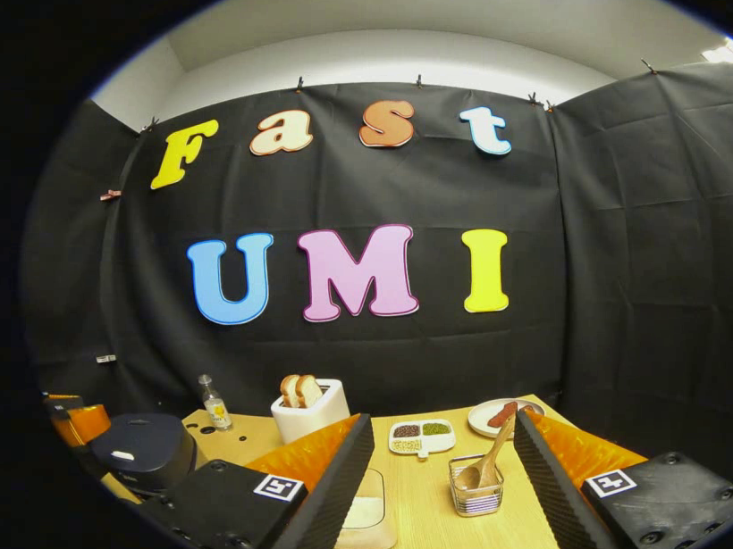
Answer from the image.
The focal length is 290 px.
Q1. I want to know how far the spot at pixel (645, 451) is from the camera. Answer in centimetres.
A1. 41.8 cm.

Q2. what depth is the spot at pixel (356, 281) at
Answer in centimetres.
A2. 90.7 cm.

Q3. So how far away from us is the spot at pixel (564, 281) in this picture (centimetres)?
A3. 91.3 cm.

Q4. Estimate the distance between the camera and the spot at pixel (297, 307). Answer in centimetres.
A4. 90.1 cm.

